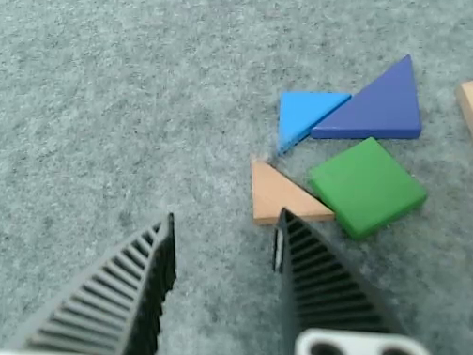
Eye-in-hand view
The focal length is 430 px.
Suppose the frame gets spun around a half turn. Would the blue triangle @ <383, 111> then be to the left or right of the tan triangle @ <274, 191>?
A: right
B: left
B

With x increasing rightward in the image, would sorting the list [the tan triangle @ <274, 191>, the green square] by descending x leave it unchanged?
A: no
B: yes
A

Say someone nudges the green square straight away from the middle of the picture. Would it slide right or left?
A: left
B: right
B

